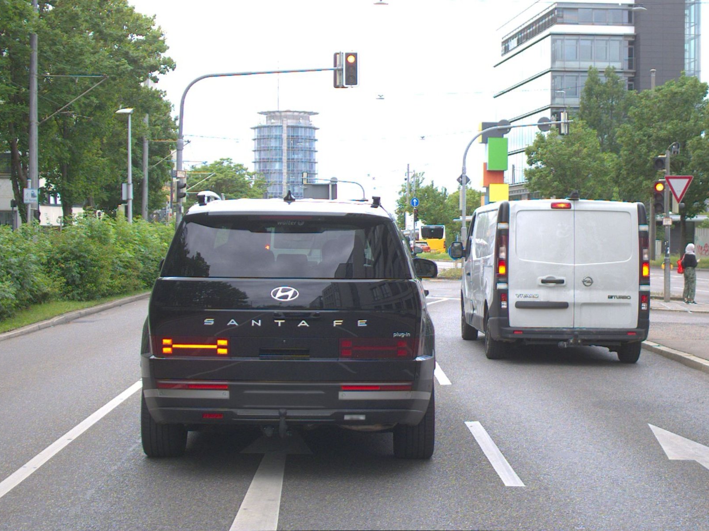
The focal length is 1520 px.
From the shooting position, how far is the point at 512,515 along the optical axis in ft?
26.8

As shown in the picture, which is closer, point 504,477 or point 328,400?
point 328,400

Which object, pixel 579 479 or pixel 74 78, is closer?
pixel 579 479

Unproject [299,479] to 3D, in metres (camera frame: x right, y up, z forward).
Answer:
(-0.34, -1.30, 9.27)

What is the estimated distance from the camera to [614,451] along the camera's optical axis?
34.9ft

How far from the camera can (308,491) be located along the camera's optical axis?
29.4 ft

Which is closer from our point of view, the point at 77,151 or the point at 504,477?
the point at 504,477

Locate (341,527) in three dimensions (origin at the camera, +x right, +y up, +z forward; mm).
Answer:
(-67, -1336, 7781)

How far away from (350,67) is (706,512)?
33.9m

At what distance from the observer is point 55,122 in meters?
58.4

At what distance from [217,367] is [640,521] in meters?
2.52

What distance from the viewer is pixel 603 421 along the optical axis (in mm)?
12367

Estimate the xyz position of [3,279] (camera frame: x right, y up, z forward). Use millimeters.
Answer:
(-5351, -215, 23214)

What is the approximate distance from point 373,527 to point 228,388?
1.38 metres

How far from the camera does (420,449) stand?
950 cm

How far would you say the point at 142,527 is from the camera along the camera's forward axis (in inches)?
306

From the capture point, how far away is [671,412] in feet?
43.1

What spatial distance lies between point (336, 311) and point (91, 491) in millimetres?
1791

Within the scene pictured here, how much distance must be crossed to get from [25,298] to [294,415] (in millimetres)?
15948

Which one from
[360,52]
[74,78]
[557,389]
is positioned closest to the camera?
[557,389]

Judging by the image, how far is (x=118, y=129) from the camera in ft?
215

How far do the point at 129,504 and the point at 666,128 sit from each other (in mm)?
72616

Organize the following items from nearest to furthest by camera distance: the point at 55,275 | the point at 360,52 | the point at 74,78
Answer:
the point at 55,275 → the point at 360,52 → the point at 74,78
